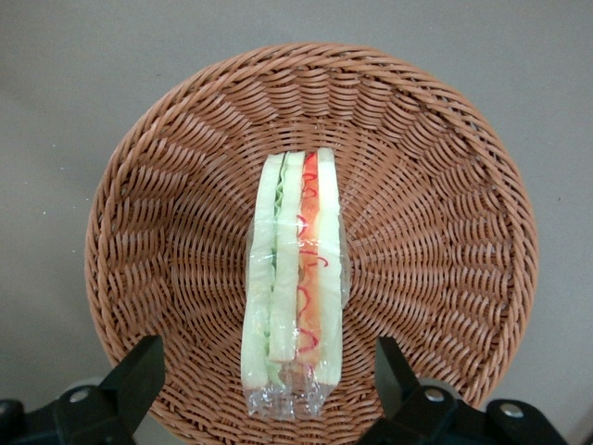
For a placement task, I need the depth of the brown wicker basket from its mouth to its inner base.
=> 5 centimeters.
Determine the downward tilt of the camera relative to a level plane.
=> 81°.
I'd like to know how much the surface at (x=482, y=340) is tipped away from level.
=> 63°.
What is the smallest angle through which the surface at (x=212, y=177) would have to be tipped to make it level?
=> 5°.
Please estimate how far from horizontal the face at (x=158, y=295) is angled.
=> 61°.
